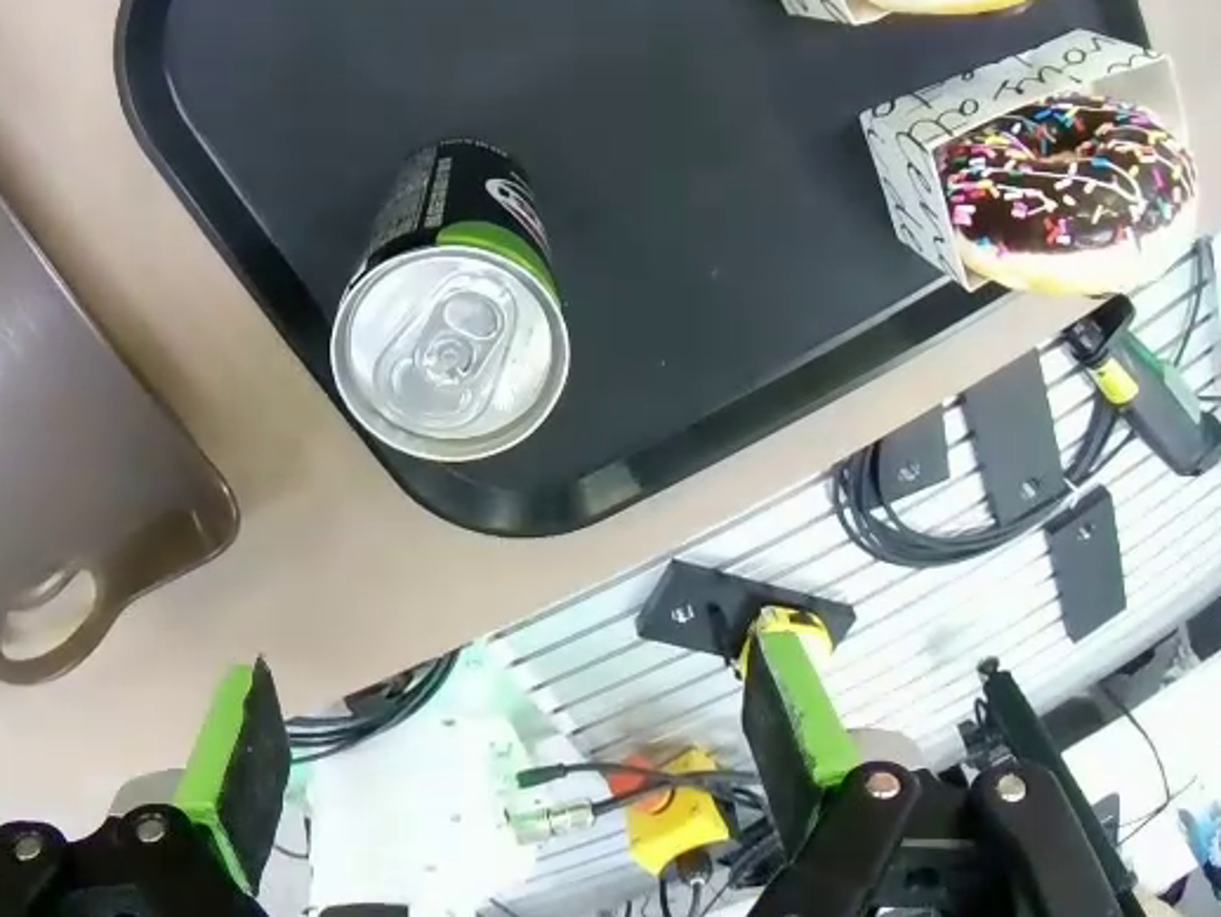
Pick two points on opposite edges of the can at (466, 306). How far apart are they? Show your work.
Real size ~ 4.7 cm
Edge pixels: (363, 262), (569, 351)
Apparent size = sqrt((569 - 363)**2 + (351 - 262)**2) = 224 px
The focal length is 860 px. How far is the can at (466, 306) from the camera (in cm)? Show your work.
Depth = focal length * real size / apparent size = 860 * 4.7 / 224 = 18.0 cm
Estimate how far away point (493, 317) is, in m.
0.18
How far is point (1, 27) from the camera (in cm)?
24.5
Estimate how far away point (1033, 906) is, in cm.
6.8
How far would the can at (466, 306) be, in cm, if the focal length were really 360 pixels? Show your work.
Depth = focal length * real size / apparent size = 360 * 4.7 / 224 = 7.6 cm
